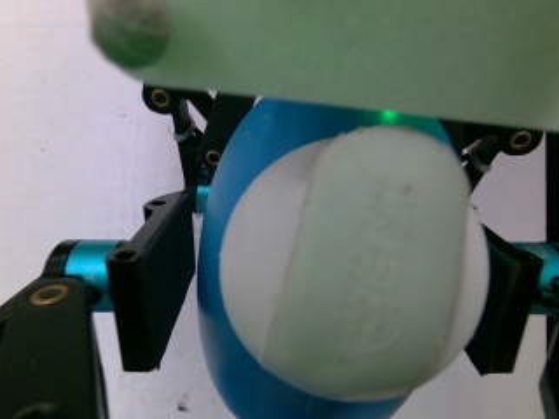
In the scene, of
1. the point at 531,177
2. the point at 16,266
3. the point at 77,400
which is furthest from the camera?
the point at 16,266

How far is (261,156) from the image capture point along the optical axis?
0.08 meters

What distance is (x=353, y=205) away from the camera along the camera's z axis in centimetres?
5.8

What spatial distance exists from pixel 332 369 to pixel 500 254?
0.154 ft

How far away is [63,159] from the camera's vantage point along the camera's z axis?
29.7cm

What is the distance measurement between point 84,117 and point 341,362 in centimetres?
30.5

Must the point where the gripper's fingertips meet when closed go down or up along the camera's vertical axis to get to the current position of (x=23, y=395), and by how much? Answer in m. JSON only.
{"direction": "down", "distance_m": 0.016}

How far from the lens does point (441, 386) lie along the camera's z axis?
0.885 ft

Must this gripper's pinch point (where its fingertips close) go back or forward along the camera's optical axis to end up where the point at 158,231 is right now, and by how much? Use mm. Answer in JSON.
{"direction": "back", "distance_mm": 28}

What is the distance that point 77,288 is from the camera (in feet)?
0.22

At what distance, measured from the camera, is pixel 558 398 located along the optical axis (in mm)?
66

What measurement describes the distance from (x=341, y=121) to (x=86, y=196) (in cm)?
27.6

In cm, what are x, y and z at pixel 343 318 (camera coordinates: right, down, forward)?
(1.0, 1.7, 5.9)

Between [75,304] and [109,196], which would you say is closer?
[75,304]

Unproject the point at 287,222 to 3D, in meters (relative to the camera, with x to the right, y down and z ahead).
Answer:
(0.001, 0.002, 0.062)

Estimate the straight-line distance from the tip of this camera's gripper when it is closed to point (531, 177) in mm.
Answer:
235

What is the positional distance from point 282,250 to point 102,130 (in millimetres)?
283

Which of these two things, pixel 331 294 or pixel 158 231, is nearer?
pixel 331 294

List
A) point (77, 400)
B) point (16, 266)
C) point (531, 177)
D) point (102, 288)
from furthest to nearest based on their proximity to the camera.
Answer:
1. point (16, 266)
2. point (531, 177)
3. point (102, 288)
4. point (77, 400)

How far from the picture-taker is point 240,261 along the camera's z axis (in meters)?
0.07

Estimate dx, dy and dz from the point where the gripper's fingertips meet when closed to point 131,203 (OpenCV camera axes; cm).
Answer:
(-12.1, -1.2, 17.7)

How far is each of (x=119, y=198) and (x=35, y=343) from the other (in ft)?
0.83

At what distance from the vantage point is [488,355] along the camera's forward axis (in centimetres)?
8.4

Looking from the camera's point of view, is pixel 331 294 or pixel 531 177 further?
pixel 531 177

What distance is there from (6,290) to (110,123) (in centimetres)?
15.8

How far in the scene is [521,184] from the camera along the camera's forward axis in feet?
0.89

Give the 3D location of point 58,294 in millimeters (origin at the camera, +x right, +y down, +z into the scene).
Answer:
(-39, 15, 66)
